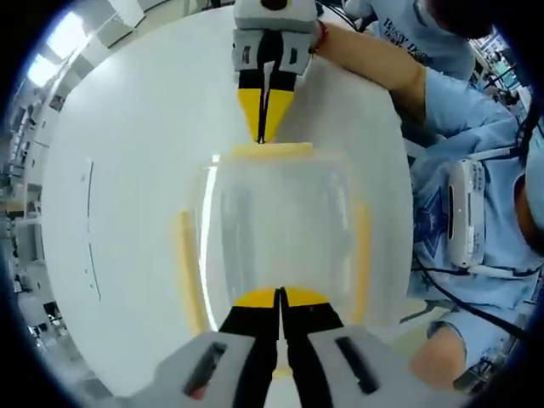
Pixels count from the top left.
Is the separation between the spot at (415, 192) and the camera under 41 centimeters? (yes/no)
=> yes
Is the separation between the spot at (338, 84) and the camera under 32 centimeters? (yes/no)
=> yes
Is the separation between the spot at (209, 297) and the camera under 8 centimeters? (yes/no)
=> no
Is the separation between the spot at (161, 223) and the camera under 9 centimeters? (yes/no)
=> no
Is the separation between the spot at (174, 76) and the camera under 10 centimeters? (yes/no)
=> no
Is the separation between the spot at (252, 132) and the camera under 9 centimeters? (yes/no)
=> no
Is the spot at (212, 82) less than 10 centimeters out from the lens? (yes/no)
=> no
Give an estimate of the distance between the spot at (174, 76) and the spot at (209, 297). [centimeters]
=> approx. 35.7 centimeters
